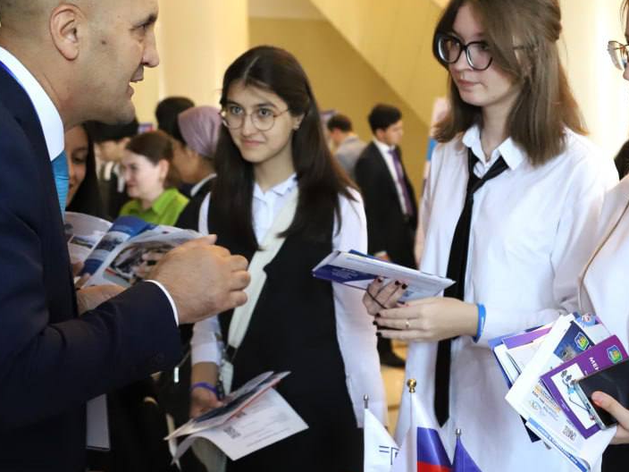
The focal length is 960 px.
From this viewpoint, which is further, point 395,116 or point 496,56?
point 395,116

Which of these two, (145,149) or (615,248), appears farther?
(145,149)

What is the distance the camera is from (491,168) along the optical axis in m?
2.47

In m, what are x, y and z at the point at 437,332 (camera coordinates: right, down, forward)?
(0.29, 0.22, 2.24)

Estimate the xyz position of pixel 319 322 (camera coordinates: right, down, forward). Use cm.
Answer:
(2, 26, 289)

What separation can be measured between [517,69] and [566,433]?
1083 mm

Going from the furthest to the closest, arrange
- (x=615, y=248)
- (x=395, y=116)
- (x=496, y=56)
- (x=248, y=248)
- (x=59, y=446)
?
(x=395, y=116), (x=248, y=248), (x=496, y=56), (x=615, y=248), (x=59, y=446)

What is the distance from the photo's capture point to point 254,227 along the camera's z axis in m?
3.05

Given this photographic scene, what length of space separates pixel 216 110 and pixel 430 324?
2.81 meters

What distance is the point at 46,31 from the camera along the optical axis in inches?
65.1

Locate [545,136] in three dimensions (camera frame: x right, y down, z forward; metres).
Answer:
(0.58, -0.25, 2.40)

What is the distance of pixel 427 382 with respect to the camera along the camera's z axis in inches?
102

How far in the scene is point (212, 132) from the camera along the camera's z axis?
486cm

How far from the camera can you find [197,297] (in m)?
1.69

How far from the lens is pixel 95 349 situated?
1497 mm

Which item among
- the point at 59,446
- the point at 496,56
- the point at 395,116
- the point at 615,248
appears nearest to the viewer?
the point at 59,446

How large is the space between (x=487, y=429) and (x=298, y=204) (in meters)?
0.97

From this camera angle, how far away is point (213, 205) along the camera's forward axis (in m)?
3.14

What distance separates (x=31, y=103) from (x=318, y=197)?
1.45 metres

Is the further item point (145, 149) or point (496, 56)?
point (145, 149)

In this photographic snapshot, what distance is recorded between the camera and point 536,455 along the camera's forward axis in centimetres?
229

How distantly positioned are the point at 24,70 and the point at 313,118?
1531 mm

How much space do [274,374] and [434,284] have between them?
0.58 meters
